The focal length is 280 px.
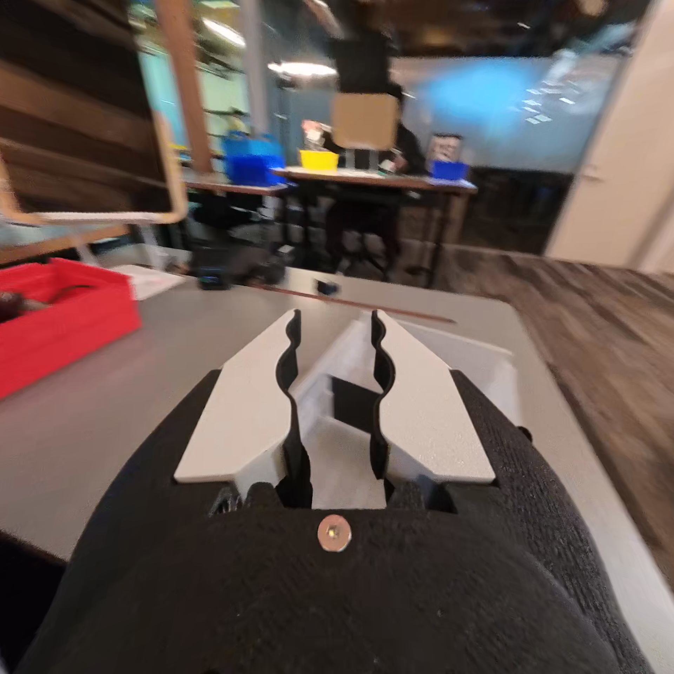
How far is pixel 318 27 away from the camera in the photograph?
318.3 cm

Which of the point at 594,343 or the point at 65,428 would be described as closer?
the point at 65,428

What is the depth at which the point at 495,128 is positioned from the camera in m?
3.090

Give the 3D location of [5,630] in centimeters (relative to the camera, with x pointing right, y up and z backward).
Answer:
(-27.3, -24.1, -23.3)

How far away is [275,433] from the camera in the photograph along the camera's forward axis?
72mm

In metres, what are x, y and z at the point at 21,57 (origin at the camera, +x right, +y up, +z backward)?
(-0.579, 0.513, -0.519)

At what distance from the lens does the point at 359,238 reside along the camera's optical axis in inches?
101.40

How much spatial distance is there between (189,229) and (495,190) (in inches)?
136.43

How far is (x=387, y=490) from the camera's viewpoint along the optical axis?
0.311 meters

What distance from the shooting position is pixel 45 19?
51.6cm

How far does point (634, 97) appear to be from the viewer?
8.838ft

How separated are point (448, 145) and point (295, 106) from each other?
2160 mm

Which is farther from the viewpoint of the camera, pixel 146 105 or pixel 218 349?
pixel 146 105

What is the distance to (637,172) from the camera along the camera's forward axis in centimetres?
295.9

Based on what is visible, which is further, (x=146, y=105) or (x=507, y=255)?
(x=507, y=255)

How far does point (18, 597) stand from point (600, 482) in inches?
23.65

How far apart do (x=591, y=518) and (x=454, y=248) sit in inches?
155.28
